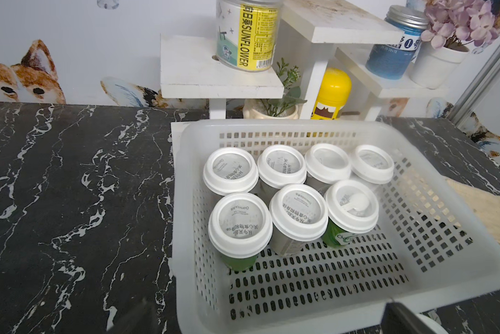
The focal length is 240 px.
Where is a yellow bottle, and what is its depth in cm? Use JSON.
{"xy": [337, 85], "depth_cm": 42.1}
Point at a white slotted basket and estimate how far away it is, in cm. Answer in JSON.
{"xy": [430, 259], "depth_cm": 33.7}
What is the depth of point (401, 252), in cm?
36.0
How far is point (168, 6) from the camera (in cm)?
42.0
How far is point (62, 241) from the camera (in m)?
0.296
